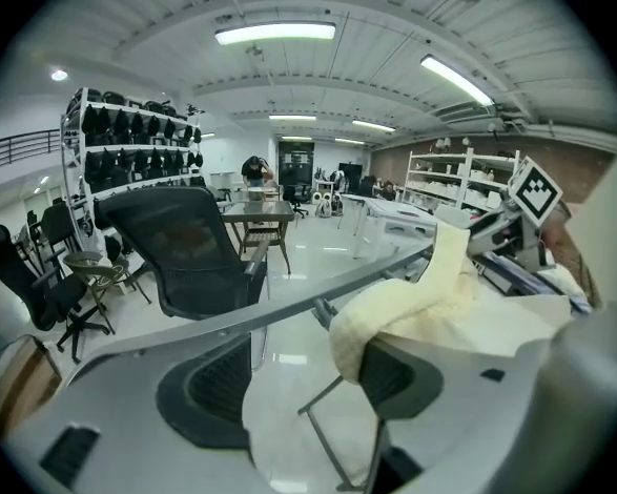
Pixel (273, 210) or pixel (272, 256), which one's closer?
pixel (273, 210)
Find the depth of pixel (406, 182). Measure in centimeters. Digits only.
408
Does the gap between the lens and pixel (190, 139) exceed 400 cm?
no
